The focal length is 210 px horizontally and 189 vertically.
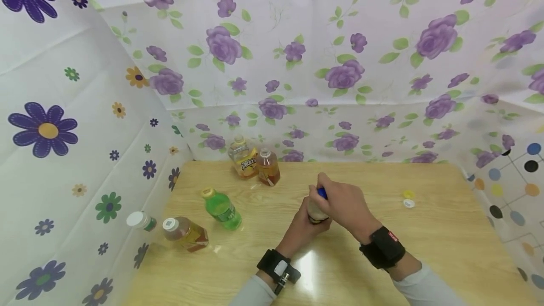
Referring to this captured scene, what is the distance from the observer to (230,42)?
0.469 metres

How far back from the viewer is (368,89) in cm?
53.1

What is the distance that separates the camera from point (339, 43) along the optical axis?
1.472 ft

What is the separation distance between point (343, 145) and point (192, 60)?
529mm

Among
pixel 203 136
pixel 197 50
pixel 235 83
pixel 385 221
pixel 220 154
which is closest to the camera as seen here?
pixel 197 50

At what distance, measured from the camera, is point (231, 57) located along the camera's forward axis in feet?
1.632

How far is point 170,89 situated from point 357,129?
55.2cm

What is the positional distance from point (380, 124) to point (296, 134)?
0.252 m

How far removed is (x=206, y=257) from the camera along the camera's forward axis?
1.959 ft

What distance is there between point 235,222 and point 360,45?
60.8cm

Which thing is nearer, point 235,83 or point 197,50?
point 197,50

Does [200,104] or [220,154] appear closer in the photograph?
[200,104]

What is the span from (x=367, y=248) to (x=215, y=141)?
0.574 meters

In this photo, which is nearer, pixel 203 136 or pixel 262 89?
pixel 262 89

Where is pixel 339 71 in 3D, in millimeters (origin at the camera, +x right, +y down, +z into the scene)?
(158, -219, 501)

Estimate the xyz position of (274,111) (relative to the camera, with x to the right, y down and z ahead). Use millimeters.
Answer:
(2, -138, 616)

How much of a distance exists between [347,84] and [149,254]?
2.479 feet

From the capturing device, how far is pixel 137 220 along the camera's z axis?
463 millimetres

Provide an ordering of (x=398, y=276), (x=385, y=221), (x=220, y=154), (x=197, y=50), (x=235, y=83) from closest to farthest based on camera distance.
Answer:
(x=398, y=276), (x=197, y=50), (x=235, y=83), (x=385, y=221), (x=220, y=154)

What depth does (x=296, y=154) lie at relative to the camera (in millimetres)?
769

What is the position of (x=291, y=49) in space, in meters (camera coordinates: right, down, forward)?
(0.039, -0.259, 0.466)

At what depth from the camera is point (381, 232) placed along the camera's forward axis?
383 millimetres

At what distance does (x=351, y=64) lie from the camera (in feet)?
1.589
